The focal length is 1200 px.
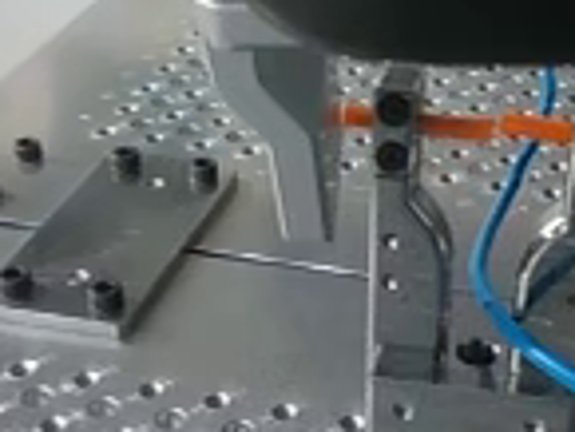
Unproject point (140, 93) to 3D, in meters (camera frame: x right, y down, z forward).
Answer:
(-0.062, -0.052, 0.523)

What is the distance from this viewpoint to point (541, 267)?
16.2 cm

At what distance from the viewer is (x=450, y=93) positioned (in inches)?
20.33

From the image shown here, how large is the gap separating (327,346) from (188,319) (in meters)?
0.046

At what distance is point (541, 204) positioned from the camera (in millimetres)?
437

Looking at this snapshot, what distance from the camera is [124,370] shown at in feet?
1.213

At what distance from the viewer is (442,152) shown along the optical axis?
472 mm

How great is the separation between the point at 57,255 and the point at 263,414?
102mm

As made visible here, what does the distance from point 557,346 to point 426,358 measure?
0.063 ft

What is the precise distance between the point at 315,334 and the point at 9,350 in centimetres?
9.1

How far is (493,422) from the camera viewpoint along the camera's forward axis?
0.173m

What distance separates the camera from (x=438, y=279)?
168 mm

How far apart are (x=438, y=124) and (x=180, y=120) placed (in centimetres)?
35.2

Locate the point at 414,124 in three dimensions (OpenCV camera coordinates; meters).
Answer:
(0.017, -0.012, 0.157)

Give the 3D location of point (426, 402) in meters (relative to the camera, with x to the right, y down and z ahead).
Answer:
(0.020, 0.027, 0.175)

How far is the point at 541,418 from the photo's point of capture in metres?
0.171

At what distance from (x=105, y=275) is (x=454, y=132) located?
26.2cm

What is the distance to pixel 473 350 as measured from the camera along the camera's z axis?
0.177 meters
